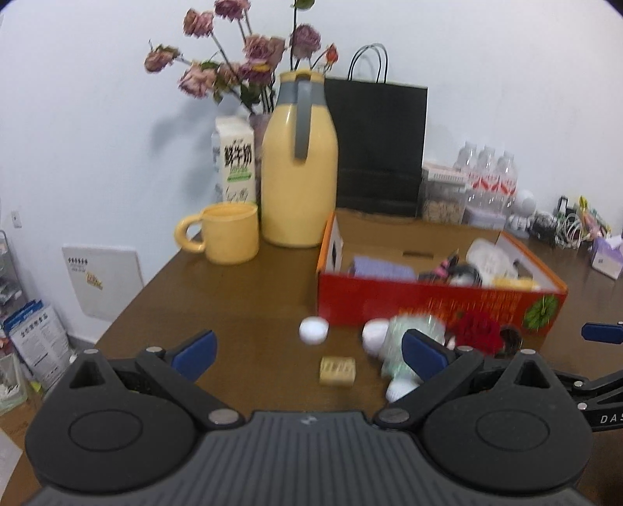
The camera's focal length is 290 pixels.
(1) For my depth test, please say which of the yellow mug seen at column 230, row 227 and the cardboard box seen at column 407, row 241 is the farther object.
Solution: The more distant is the cardboard box.
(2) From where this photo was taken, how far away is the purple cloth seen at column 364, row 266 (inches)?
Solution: Approximately 16.6 in.
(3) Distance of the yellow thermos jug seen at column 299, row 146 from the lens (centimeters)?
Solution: 42.2 cm or so.
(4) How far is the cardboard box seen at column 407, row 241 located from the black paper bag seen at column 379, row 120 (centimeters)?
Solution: Close to 26.7 cm.
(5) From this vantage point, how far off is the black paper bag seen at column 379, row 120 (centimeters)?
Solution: Estimated at 54.9 cm.
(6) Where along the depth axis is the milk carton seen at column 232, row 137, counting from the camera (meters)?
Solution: It's 0.521 m away.
